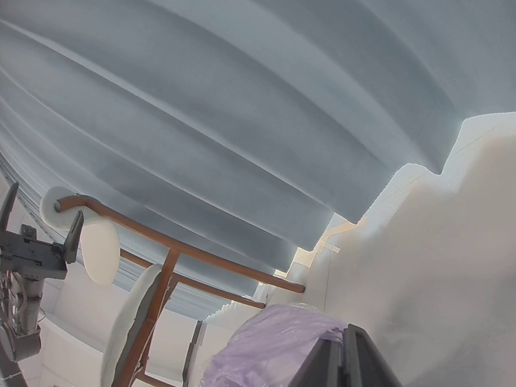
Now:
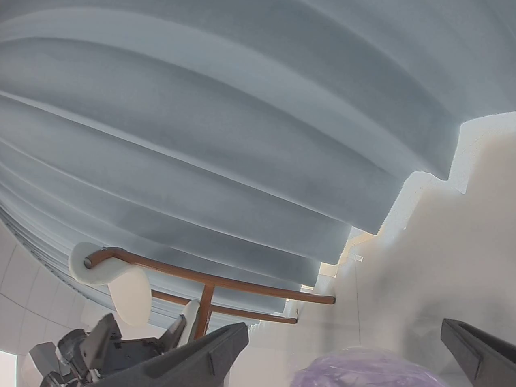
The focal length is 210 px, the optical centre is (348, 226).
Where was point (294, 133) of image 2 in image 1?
[284, 99]
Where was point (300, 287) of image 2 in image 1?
[273, 272]
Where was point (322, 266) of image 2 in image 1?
[298, 251]
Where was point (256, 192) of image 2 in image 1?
[238, 160]
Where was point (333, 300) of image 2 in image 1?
[302, 289]
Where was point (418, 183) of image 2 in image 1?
[410, 176]
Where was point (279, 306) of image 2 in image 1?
[250, 289]
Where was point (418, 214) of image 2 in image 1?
[405, 209]
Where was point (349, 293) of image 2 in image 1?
[319, 284]
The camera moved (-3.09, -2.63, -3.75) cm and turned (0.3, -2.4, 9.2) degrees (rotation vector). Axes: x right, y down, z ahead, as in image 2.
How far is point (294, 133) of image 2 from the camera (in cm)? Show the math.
In image 1: (284, 99)
Lens distortion: too large to triangulate
Depth ≈ 37.5 cm
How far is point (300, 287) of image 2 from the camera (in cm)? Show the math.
In image 1: (273, 272)
Lens distortion: small
Corrected for the turn = (273, 272) rotated by (-0.3, 2.4, -9.2) degrees = (291, 283)
Shift in x = 291 - 300 = -9 px, too small to triangulate
Depth ≈ 87.4 cm
